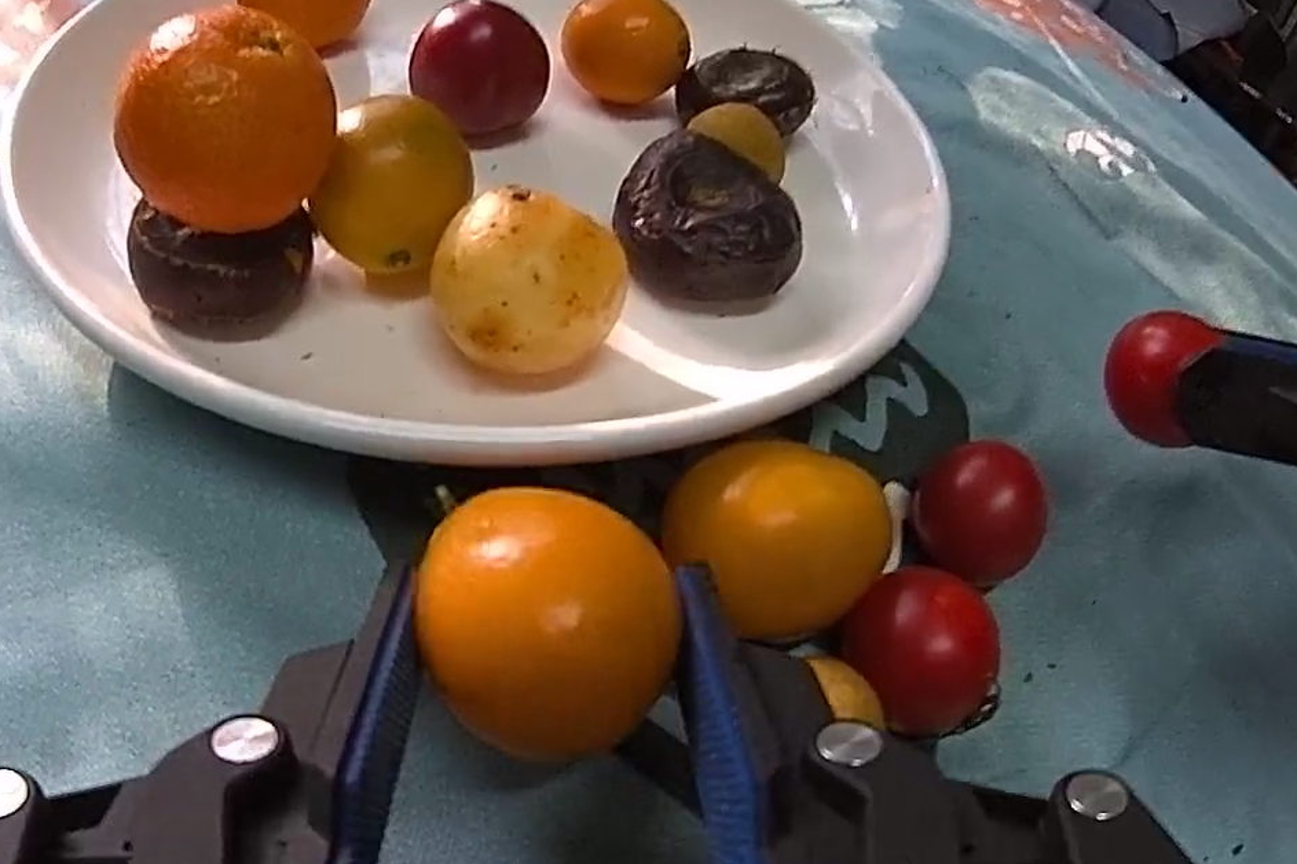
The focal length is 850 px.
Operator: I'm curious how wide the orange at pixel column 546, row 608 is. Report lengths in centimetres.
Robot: 3.4 centimetres
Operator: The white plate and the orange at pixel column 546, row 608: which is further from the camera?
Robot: the white plate
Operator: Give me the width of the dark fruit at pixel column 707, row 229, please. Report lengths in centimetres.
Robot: 4.5 centimetres
